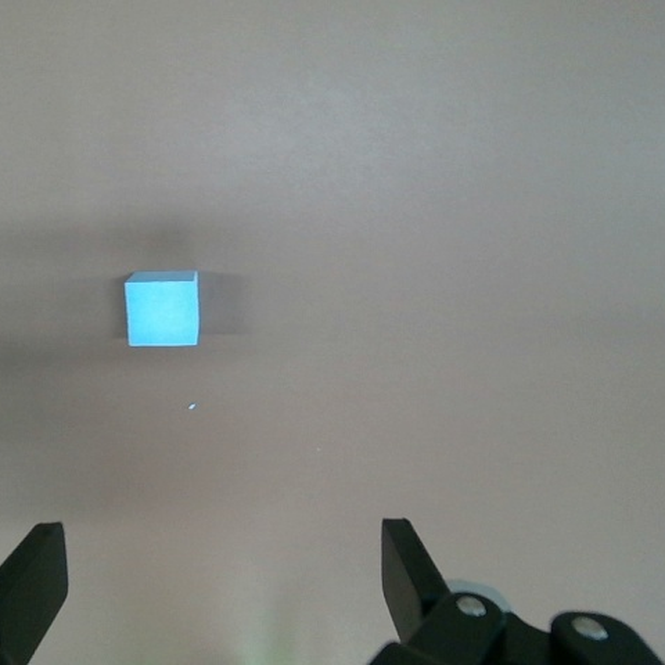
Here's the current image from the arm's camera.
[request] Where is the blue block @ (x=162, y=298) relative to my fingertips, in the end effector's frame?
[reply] It's 2.8 inches left, 2.2 inches up and 12.4 inches forward.
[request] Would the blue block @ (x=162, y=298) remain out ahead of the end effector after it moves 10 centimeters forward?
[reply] Yes.
